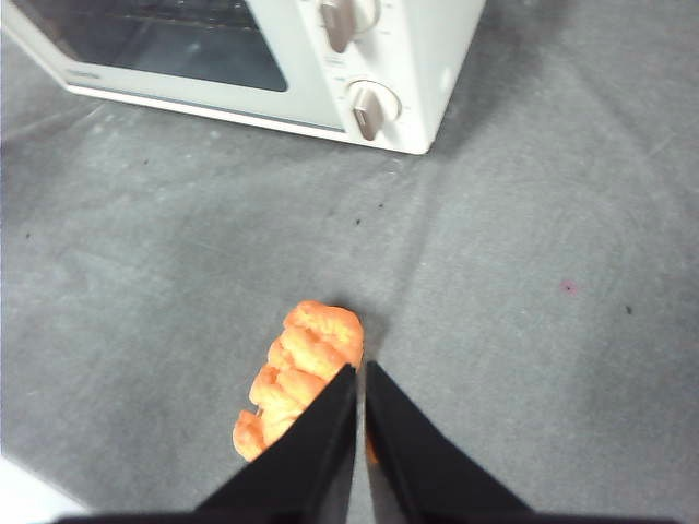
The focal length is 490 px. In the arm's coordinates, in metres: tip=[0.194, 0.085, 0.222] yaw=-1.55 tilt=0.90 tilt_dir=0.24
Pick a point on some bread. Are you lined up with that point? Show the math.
Bread: pixel (297, 372)
Spot straight below the gripper: (444, 470)
Offset right in the image ≈ -0.082 m
Offset up in the image ≈ 0.051 m
Image right, in the arm's axes = (cos(yaw), sin(yaw)) = (cos(-1.55), sin(-1.55)) = (0.021, -1.000)
Image up, in the arm's axes = (-sin(yaw), cos(yaw)) = (1.000, 0.021)
Move = offset right * image right + offset up * image up = -0.082 * (0.021, -1.000) + 0.051 * (1.000, 0.021) = (0.049, 0.083) m
Goal = tip + move = (0.194, 0.085) + (0.049, 0.083) = (0.243, 0.168) m
Length of the move = sqrt(0.049^2 + 0.083^2) = 0.096 m
Lined up (within 0.02 m)? 0.096 >= 0.02, so no
